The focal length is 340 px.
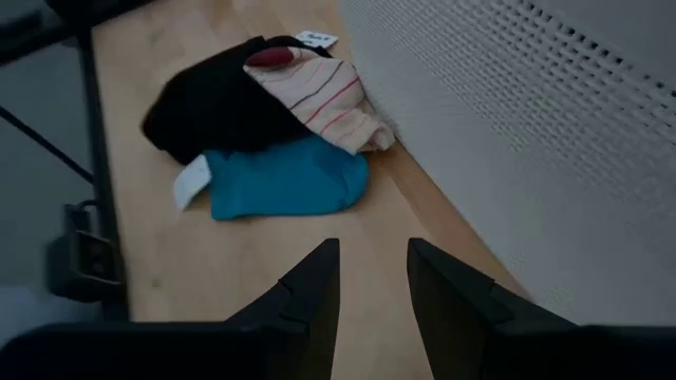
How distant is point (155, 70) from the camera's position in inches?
17.37

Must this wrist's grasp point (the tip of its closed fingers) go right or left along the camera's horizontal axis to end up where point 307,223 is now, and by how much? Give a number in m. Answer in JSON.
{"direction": "left", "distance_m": 0.039}

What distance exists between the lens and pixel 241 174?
0.329 meters

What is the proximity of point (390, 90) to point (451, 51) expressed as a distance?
0.107 meters

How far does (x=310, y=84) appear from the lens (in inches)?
12.72

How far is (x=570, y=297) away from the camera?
19.5 centimetres

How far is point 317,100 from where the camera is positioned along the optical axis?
314 millimetres

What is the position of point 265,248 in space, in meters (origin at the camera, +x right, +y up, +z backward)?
(-0.064, -0.050, -0.297)

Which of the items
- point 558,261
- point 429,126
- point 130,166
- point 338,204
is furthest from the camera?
point 130,166

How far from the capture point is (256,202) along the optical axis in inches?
12.33

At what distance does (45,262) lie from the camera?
0.264m

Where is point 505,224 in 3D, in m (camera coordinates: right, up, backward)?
(0.108, -0.021, -0.222)

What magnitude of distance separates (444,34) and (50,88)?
1.772 feet

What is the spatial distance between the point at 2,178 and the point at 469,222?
50.7cm

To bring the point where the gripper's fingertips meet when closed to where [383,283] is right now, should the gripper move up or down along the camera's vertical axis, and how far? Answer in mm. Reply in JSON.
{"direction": "down", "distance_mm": 53}

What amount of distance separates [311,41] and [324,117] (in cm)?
16.0

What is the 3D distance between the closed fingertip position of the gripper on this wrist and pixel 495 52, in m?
0.098

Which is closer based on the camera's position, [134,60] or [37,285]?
[37,285]

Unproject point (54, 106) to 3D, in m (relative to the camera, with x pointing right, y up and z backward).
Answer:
(-0.373, 0.112, -0.441)

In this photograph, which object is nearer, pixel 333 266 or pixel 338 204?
pixel 333 266

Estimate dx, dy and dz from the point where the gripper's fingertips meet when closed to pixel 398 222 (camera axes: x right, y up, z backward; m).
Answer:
(0.039, -0.007, -0.180)

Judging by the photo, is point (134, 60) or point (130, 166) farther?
point (134, 60)

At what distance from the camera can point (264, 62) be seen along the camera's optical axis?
33.3cm

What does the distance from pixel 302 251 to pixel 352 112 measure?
0.430 ft

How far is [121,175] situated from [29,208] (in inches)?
4.06

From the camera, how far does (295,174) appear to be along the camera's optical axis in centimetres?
31.9

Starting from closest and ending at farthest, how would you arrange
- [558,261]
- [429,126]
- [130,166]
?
[558,261], [429,126], [130,166]
